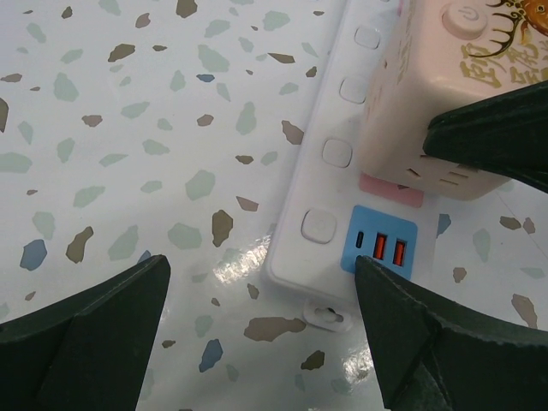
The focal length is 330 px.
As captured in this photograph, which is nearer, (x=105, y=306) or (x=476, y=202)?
(x=105, y=306)

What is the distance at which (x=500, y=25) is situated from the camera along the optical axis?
0.330 ft

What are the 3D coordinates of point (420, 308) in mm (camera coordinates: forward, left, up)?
(86, -37, -26)

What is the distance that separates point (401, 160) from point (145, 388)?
0.15 meters

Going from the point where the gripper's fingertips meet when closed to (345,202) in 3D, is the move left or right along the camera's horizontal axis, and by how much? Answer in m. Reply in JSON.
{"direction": "right", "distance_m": 0.040}

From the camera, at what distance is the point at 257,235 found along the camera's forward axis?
18.5 centimetres

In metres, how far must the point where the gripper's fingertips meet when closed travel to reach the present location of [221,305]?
0.04

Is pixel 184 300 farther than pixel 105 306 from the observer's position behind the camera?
Yes

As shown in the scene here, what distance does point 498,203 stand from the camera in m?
0.21

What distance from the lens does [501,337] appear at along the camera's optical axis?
6.2 centimetres

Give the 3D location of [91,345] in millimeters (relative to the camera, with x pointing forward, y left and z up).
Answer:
(86, 49, -36)

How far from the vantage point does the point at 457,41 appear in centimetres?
9.6

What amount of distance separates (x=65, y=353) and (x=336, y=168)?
0.437 feet

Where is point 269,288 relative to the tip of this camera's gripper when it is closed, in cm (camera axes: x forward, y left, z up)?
(2.8, -0.3, -1.8)

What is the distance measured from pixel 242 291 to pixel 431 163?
10.9 centimetres

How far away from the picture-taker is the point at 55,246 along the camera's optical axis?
0.560 ft

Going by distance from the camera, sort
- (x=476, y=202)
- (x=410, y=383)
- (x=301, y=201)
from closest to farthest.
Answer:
(x=410, y=383), (x=301, y=201), (x=476, y=202)

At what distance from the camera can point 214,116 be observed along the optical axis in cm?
20.5

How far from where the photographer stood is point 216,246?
0.591 ft

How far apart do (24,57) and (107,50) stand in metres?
0.05

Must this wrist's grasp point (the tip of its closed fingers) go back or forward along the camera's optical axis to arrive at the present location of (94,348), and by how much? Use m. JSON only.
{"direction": "back", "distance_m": 0.061}

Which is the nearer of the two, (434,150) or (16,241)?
(434,150)

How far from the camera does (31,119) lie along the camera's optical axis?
191mm

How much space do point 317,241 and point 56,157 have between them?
15.2 centimetres

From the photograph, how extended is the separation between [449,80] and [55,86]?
216mm

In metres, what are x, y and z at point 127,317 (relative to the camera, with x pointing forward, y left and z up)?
(0.106, 0.049, -0.035)

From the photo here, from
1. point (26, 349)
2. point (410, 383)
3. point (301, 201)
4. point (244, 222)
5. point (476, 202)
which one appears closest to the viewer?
point (26, 349)
